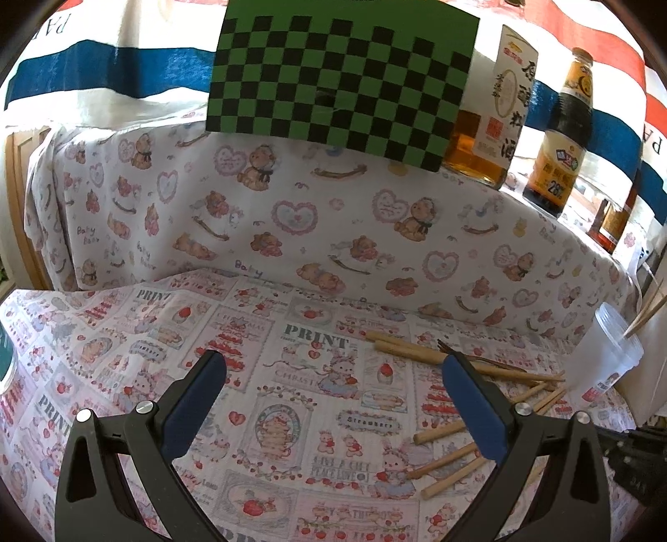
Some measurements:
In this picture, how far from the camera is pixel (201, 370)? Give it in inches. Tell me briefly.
Somewhere near 3.4 inches.
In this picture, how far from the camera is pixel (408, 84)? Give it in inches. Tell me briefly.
Somewhere near 4.8 inches.
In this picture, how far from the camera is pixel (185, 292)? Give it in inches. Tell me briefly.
Somewhere near 8.5 inches.
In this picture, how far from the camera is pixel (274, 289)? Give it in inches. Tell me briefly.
Somewhere near 9.7 inches.
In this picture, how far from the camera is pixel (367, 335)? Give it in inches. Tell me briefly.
Somewhere near 8.8 inches.
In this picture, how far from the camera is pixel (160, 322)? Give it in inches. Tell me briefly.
Somewhere near 7.1 inches.
